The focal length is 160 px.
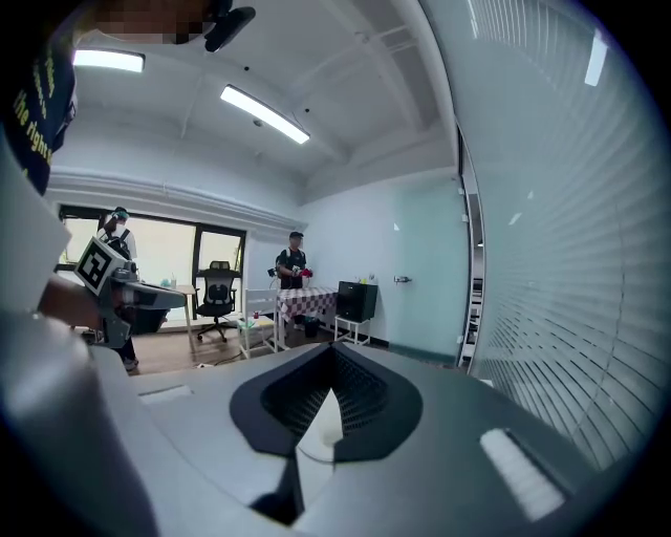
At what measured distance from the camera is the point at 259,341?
2086 millimetres

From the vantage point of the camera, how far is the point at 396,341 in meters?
1.991

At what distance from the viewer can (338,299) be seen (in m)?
2.185

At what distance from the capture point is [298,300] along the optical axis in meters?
1.759

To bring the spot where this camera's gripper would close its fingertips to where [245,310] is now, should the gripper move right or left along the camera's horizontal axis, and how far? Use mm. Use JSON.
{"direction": "left", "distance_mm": 902}

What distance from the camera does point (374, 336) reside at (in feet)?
7.272

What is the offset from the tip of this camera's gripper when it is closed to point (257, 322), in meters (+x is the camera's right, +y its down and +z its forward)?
(-0.917, 0.628, 1.604)

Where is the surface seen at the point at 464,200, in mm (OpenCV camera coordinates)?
(1580, -786, 1523)

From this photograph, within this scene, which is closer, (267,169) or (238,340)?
(238,340)

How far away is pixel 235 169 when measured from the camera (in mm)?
2342

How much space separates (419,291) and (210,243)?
11.615 ft

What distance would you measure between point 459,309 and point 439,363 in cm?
72.3

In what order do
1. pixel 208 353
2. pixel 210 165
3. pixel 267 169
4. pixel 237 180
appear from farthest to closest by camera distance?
pixel 267 169 → pixel 237 180 → pixel 210 165 → pixel 208 353

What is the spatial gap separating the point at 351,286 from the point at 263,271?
1.981 meters

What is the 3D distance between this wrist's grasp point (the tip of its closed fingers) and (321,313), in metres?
2.875

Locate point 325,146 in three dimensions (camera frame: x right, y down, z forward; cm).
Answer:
(-16.2, -203.4, 232.2)

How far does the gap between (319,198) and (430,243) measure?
92.33 inches

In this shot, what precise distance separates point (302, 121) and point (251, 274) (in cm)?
282.3

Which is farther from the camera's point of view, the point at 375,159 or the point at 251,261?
the point at 251,261

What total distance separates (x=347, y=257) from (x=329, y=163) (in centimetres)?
216.3

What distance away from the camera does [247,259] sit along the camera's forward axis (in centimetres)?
283.4

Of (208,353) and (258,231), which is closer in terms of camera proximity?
(208,353)

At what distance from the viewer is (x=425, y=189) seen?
72.44 inches

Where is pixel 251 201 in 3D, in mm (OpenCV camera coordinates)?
(-1590, -1204, 2672)

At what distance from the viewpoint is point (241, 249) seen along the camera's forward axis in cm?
294.6

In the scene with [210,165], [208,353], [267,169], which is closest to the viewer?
[208,353]

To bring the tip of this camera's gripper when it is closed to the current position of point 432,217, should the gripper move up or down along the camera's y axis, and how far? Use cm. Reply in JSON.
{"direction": "up", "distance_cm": 66.1}
